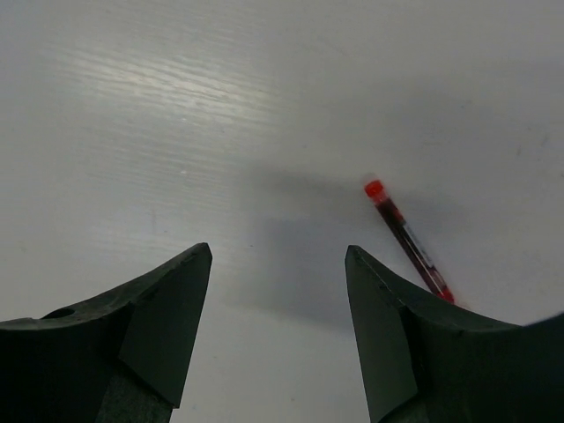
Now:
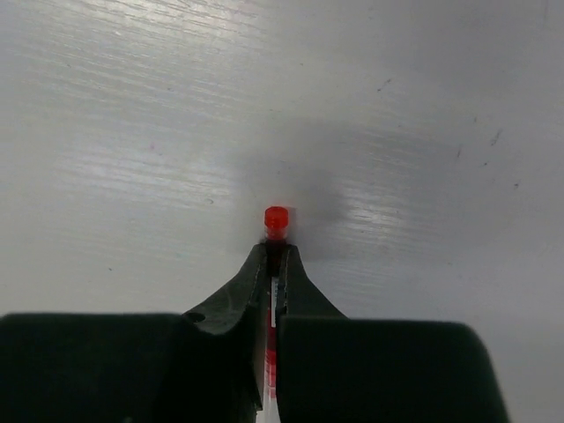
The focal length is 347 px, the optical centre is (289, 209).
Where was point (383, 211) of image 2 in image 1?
[466, 194]
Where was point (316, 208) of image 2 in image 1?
[417, 192]
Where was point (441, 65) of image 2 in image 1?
[503, 91]
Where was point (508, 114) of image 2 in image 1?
[550, 122]
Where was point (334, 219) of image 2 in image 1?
[430, 201]
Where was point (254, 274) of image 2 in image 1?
on the gripper
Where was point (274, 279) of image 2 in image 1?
on the gripper
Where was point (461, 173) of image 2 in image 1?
[521, 165]
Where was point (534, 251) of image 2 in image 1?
out of view
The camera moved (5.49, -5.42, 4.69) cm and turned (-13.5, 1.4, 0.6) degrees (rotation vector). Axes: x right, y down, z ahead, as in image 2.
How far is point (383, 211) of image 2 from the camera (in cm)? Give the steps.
Match in image 1: (466, 194)
Lens distortion: small
Corrected for the turn = (466, 194) rotated by (13.5, -1.4, -0.6) degrees = (462, 108)
Parallax in y = 108 - 211 = -103 px
Pixels from centre = 108 - 209 = -101 px
Depth = (focal length · move down - pixels from centre · move ahead) / parallax = (347 · (-5.42) - (-101) · 4.69) / (-103) = (-1880.74 - (-473.69)) / (-103) = -1407.05 / (-103) = 13.7 cm
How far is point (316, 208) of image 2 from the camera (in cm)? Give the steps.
Match in image 1: (417, 192)
Lens distortion: small
Corrected for the turn = (417, 192) rotated by (13.5, -1.4, -0.6) degrees = (412, 107)
Parallax in y = 107 - 208 = -101 px
Pixels from centre = 107 - 209 = -102 px
Depth = (focal length · move down - pixels from centre · move ahead) / parallax = (347 · (-5.42) - (-102) · 4.69) / (-101) = (-1880.74 - (-478.38)) / (-101) = -1402.36 / (-101) = 13.9 cm
